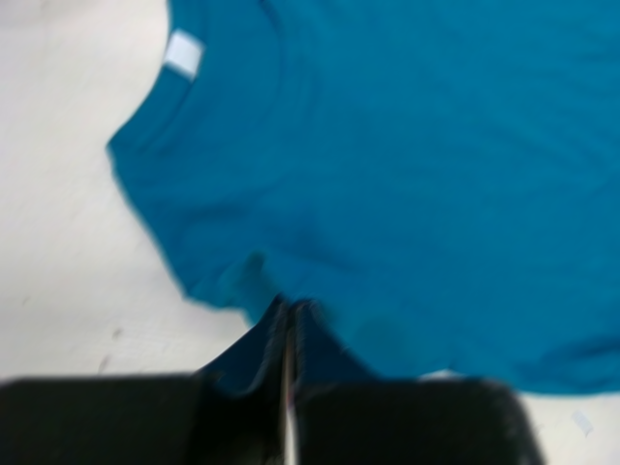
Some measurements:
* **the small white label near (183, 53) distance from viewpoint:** 27.1 cm
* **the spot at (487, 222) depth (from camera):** 31.9 cm
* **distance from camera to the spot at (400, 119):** 30.7 cm
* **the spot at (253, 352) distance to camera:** 8.9 cm
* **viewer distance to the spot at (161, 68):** 27.3 cm
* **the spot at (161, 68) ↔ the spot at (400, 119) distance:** 18.7 cm
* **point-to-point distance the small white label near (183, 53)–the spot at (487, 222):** 27.4 cm
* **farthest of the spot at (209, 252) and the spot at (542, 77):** The spot at (542, 77)
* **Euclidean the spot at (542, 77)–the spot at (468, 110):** 8.6 cm
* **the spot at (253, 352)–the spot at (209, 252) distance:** 19.3 cm
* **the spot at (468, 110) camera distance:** 32.1 cm
